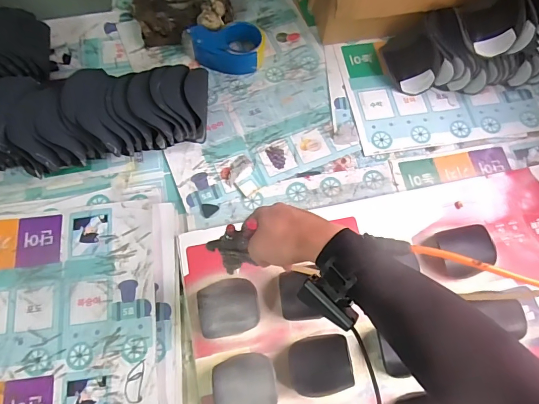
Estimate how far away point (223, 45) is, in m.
0.746
